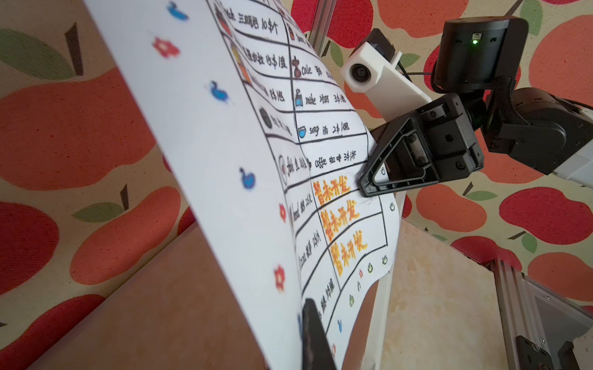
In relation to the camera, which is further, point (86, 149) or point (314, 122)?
point (86, 149)

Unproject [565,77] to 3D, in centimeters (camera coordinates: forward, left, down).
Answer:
(45.2, -53.2, -20.0)

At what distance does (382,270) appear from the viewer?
0.20m

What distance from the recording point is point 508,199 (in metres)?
0.62

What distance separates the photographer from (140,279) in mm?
443

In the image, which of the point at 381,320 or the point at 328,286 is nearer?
the point at 328,286

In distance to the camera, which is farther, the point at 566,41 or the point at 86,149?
the point at 566,41

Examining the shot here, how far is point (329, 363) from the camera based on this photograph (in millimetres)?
65

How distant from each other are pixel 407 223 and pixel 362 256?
60.7 cm

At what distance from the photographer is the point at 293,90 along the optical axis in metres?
0.15

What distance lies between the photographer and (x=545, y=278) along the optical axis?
67.6 centimetres

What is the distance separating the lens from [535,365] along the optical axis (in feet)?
1.70

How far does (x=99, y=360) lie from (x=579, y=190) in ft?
3.18

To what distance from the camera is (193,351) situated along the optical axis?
39.4 cm

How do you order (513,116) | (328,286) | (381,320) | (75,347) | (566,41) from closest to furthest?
1. (328,286)
2. (381,320)
3. (513,116)
4. (75,347)
5. (566,41)

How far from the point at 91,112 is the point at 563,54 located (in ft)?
2.56

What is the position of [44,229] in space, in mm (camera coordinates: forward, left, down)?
(292, 295, 49)

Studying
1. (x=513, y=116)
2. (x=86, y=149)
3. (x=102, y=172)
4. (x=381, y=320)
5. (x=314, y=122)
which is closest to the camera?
(x=314, y=122)

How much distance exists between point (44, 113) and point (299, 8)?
49.0cm

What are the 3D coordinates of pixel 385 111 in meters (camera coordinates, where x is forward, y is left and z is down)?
(0.237, -0.090, -0.069)

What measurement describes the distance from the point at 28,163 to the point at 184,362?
321mm

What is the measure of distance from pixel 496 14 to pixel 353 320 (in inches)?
24.15

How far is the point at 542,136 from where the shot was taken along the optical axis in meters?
0.22
